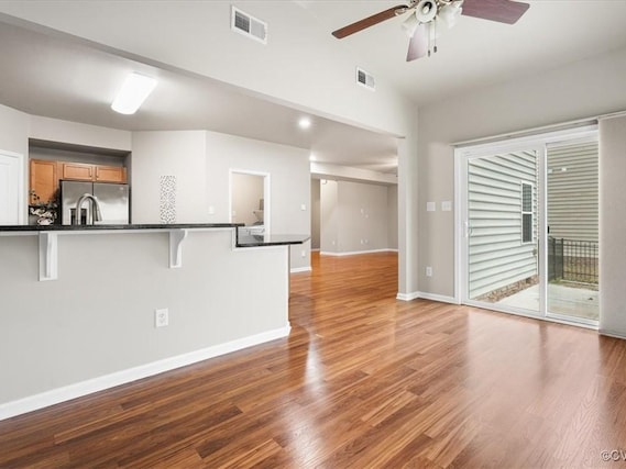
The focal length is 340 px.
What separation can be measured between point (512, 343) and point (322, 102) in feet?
9.48

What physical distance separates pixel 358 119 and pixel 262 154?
9.96 feet

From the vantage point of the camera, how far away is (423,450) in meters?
1.60

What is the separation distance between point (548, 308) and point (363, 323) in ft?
6.77

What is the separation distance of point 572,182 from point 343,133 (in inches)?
128

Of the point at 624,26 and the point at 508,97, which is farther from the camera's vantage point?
the point at 508,97

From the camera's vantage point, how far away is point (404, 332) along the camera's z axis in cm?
334

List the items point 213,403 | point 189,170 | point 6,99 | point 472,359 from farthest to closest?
point 189,170 > point 6,99 > point 472,359 > point 213,403

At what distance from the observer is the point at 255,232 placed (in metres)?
6.99

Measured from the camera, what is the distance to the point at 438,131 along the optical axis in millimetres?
4578

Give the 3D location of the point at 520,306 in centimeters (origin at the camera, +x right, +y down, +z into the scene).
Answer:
(245, 86, 397)

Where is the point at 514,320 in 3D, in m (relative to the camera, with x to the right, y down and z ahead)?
(2.23, 0.95, 3.72)

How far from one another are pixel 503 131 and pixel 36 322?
465 cm

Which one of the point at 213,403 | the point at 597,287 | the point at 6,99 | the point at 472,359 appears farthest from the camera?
the point at 6,99

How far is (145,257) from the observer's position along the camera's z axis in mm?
2426

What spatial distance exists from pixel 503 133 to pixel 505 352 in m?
2.51

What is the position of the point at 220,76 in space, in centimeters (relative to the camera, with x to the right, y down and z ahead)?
(-73, -125, 268)

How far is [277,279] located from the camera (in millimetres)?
3201

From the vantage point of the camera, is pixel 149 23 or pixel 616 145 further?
pixel 616 145

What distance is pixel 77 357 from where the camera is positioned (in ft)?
7.09

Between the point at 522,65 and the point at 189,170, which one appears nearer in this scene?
the point at 522,65

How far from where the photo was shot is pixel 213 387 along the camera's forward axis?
2262mm

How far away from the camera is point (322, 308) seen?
14.0 feet
